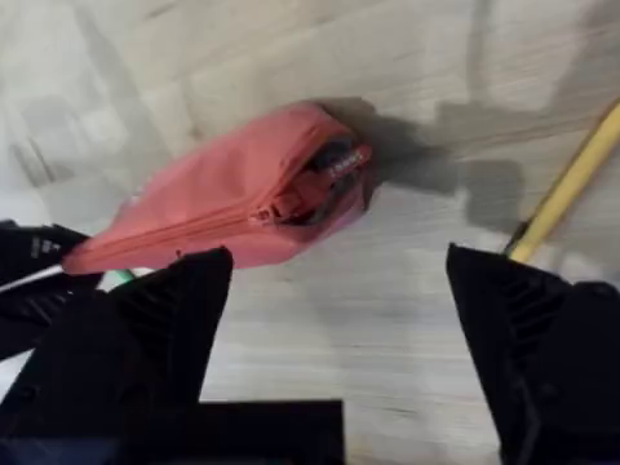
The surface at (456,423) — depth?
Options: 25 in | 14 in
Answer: 14 in
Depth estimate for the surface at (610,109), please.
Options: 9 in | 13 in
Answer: 9 in
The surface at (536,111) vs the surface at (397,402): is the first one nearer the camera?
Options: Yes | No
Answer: Yes
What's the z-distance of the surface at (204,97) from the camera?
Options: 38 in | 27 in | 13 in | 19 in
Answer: 13 in
